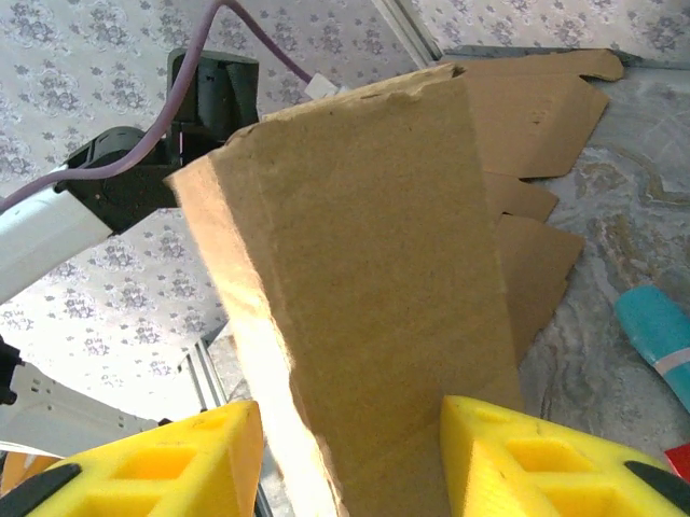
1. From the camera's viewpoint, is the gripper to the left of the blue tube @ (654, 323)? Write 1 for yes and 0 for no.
1
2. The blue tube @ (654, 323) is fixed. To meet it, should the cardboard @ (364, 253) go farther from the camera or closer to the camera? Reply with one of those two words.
farther
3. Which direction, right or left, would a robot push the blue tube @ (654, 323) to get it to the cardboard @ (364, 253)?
left
